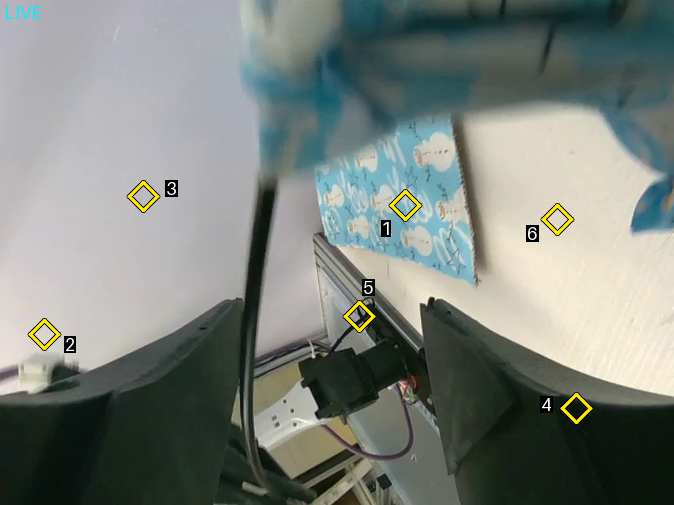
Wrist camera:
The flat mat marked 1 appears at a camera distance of 45.1 cm.
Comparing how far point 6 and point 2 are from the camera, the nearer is point 6.
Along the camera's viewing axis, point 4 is 5.4 cm out.
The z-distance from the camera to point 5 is 68.9 cm.
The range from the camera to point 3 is 62.6 cm.
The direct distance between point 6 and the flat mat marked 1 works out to 17.6 cm.
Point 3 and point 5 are 39.2 cm apart.
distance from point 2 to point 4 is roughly 80.7 cm
